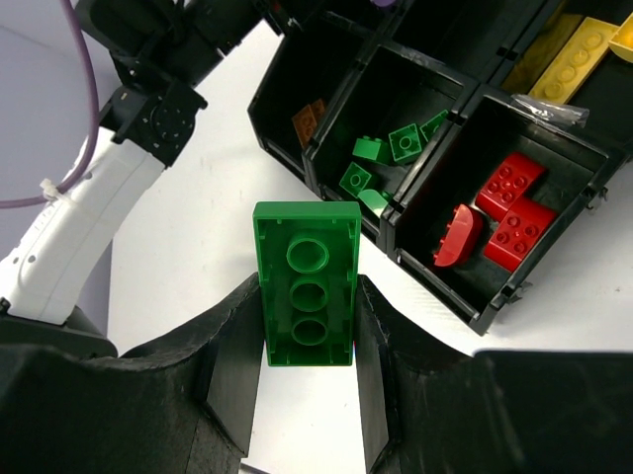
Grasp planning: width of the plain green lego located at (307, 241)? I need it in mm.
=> 31 mm, roughly.
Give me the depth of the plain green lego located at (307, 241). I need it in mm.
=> About 126 mm from the camera.
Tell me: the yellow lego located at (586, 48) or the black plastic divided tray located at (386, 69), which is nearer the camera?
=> The yellow lego, it seems.
